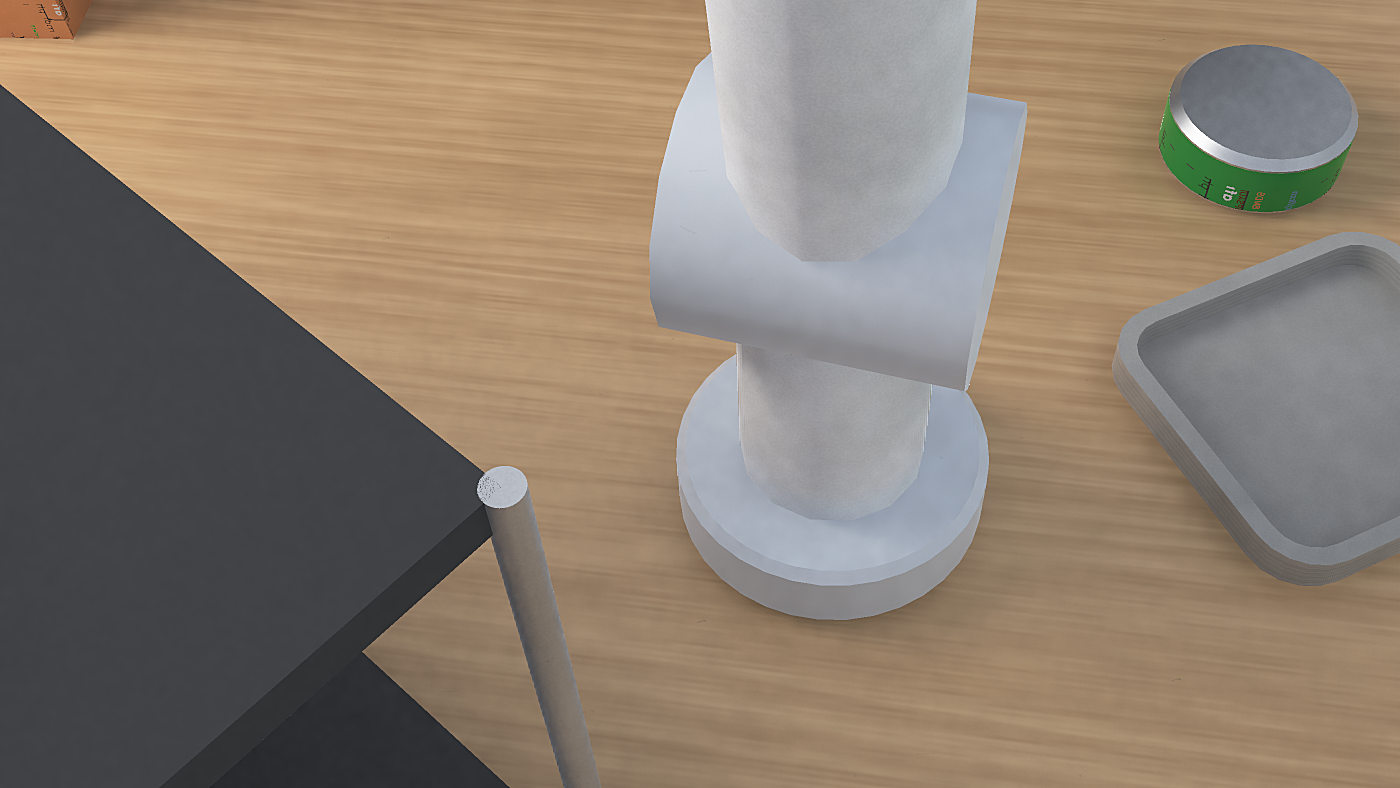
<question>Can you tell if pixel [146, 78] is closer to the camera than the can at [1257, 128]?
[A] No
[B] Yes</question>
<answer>A</answer>
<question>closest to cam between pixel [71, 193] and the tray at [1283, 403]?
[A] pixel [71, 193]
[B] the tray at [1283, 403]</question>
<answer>A</answer>
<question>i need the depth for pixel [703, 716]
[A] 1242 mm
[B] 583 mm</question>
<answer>B</answer>
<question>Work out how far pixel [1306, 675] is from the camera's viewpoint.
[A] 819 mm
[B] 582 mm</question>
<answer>B</answer>
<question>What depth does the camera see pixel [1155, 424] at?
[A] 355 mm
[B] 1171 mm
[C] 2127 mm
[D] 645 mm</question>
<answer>D</answer>
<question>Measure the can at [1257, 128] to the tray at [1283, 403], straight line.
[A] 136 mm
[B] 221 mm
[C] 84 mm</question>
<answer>A</answer>
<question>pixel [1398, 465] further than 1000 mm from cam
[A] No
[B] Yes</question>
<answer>A</answer>
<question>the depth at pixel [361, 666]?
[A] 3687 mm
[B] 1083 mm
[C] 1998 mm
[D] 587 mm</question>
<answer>D</answer>
